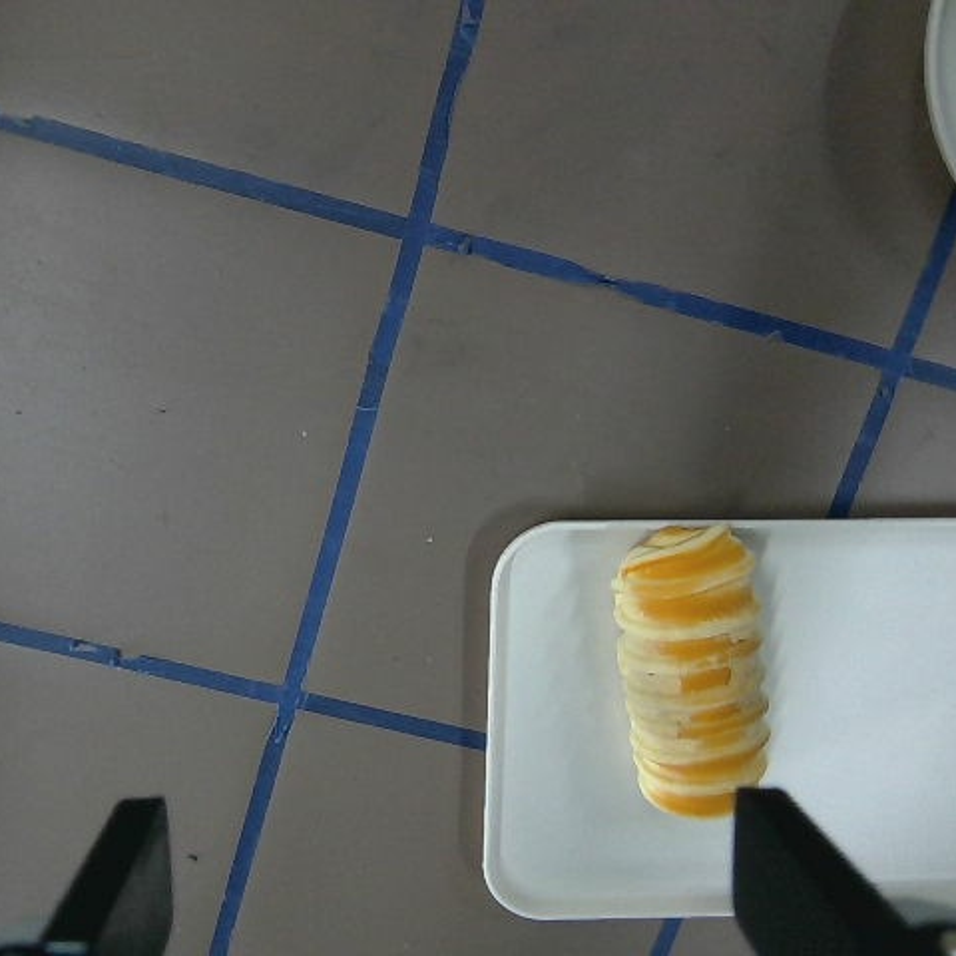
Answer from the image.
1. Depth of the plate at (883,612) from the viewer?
0.461 m
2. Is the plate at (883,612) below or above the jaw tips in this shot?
above
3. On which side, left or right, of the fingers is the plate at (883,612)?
right
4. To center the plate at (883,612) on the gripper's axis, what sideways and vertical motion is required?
right by 0.240 m and down by 0.043 m
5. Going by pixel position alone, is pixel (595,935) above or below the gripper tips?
below
